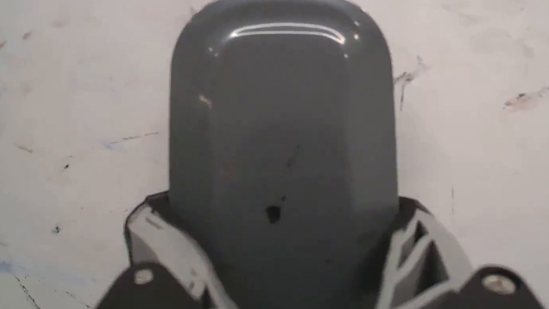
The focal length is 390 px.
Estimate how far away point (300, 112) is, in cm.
9.4
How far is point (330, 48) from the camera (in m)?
0.10
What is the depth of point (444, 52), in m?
0.13
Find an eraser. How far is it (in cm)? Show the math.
Position in the image: (282, 106)
Edges: (169, 172), (396, 172)
Apparent size = 396 - 169 = 227 px
Actual size ~ 5.8 cm
Distance = focal length * actual size / apparent size = 390 * 5.8 / 227 = 10.0 cm
